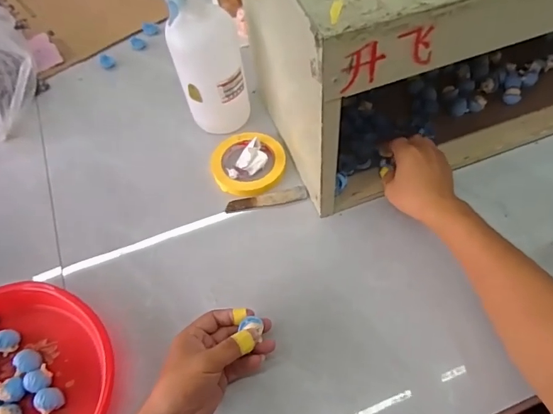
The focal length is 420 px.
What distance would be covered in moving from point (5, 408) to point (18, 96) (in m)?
0.481

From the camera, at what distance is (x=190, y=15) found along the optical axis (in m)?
0.565

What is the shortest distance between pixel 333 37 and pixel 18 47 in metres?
0.566

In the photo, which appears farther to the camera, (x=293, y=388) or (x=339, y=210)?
(x=339, y=210)

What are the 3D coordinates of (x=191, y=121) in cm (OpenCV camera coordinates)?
(-13.5, -13.4, 71.7)

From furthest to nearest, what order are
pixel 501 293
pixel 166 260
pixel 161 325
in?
pixel 166 260 > pixel 161 325 > pixel 501 293

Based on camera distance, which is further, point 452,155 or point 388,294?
point 452,155

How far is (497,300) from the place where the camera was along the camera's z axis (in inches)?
16.83

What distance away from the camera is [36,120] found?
751mm

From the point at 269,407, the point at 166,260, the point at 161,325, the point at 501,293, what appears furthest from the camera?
the point at 166,260

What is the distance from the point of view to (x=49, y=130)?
732mm

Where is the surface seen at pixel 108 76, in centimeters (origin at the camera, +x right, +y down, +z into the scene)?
(-28.8, -22.1, 78.9)

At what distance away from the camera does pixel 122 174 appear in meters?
0.672

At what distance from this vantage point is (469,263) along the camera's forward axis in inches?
17.98

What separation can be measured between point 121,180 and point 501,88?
60.7 centimetres

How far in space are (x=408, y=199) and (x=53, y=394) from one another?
47.2cm

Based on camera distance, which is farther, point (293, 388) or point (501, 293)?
point (293, 388)

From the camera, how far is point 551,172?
0.596m

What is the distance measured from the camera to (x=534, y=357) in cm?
38.9

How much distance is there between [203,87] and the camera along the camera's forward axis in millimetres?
621

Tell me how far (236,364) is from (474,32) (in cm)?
41.6

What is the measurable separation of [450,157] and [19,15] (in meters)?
0.850

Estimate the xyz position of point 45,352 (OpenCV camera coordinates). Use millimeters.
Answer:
(-273, 177, 512)
